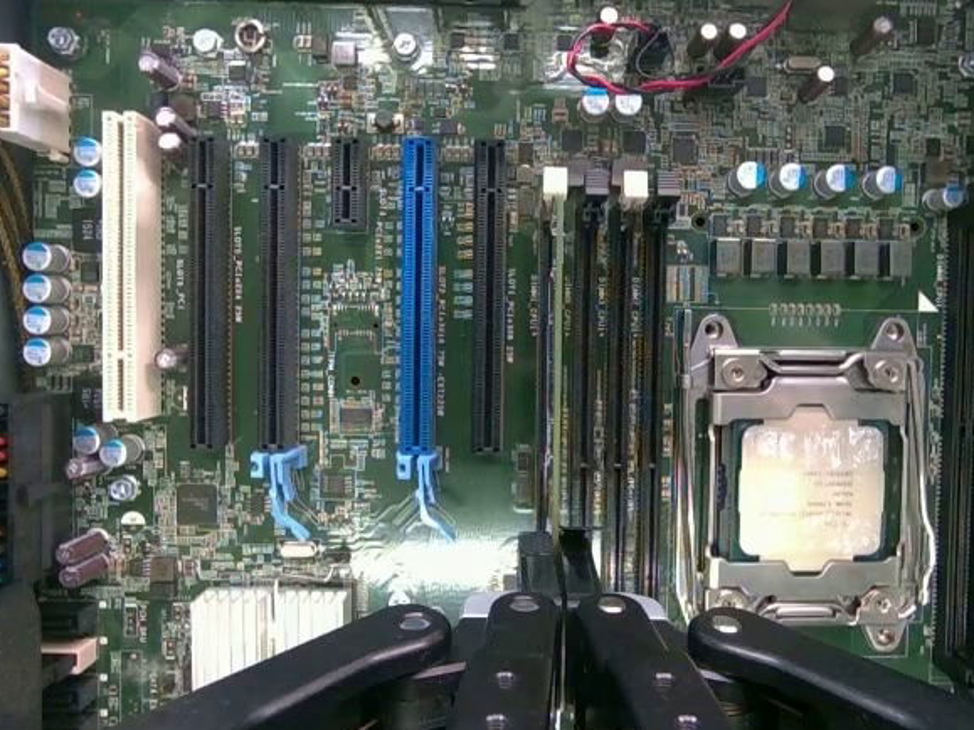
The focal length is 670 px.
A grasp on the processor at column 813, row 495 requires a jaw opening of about 4.5 centimeters.
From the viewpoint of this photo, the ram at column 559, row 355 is 19.6 centimeters away.
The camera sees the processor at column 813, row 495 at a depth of 19.6 centimeters.
